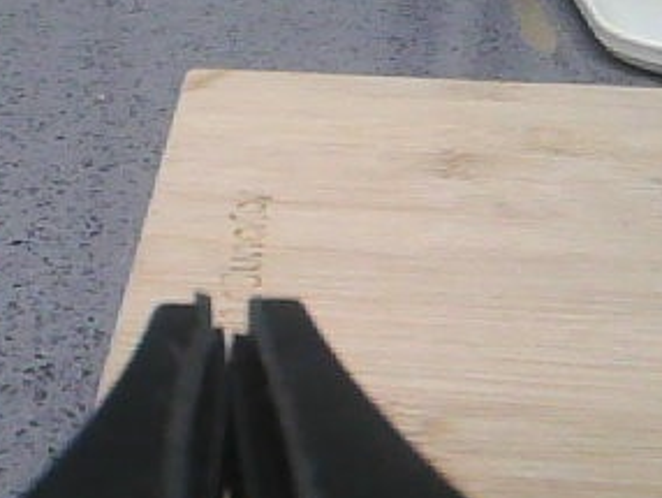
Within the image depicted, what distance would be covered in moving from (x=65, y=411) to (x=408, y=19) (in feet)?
0.91

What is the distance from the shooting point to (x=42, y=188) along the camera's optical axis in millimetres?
322

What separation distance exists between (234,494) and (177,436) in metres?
0.02

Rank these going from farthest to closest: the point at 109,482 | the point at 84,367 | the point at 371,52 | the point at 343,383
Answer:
the point at 371,52, the point at 84,367, the point at 343,383, the point at 109,482

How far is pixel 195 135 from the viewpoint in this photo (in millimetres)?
320

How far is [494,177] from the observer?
1.014ft

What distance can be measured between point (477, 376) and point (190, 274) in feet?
0.22

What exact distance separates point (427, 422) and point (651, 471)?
39mm

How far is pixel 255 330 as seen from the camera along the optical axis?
115mm

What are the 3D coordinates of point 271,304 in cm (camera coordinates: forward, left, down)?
(12.2, 0.6, 0.6)

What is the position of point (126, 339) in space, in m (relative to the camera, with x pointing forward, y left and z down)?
(0.238, 0.043, 0.019)

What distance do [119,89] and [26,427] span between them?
0.18 meters

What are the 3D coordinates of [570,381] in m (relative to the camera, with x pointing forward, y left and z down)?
(0.234, -0.047, 0.025)

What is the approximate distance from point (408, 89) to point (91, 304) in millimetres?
136

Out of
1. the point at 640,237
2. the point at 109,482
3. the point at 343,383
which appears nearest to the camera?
the point at 109,482

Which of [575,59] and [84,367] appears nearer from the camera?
[84,367]

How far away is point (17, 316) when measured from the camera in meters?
0.27

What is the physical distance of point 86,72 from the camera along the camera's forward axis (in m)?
0.40

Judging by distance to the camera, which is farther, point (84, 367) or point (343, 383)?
point (84, 367)

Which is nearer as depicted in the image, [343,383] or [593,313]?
[343,383]

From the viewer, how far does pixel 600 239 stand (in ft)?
0.93

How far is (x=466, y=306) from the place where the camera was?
25.4cm

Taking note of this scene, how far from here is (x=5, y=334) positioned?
26.0cm
